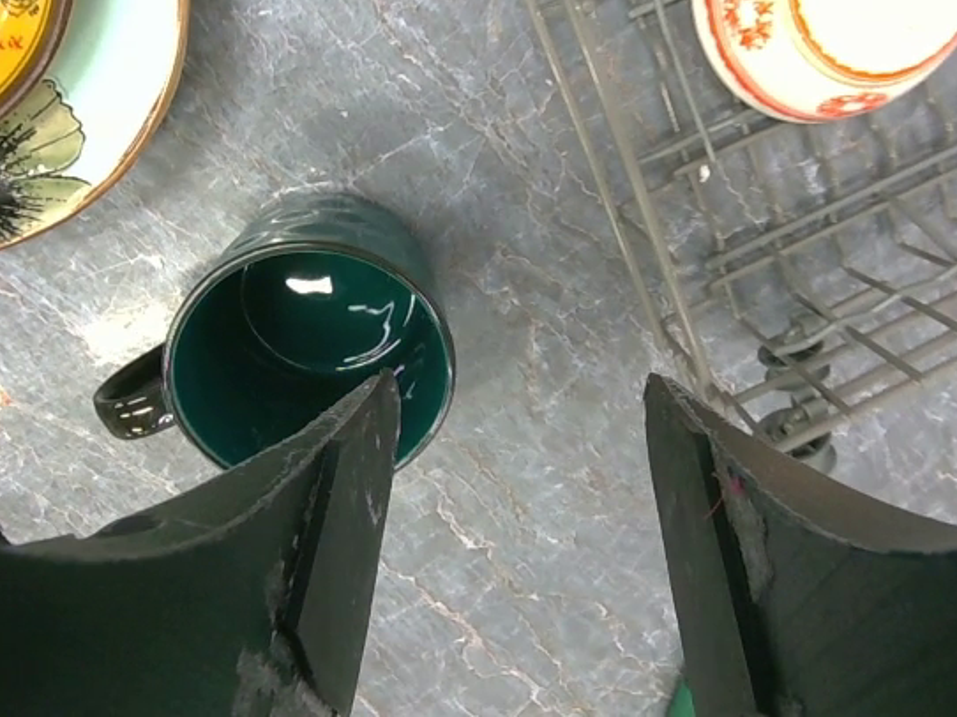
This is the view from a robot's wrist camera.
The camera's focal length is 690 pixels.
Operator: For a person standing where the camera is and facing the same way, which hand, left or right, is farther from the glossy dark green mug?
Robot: right
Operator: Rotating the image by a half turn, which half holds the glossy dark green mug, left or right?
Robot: right
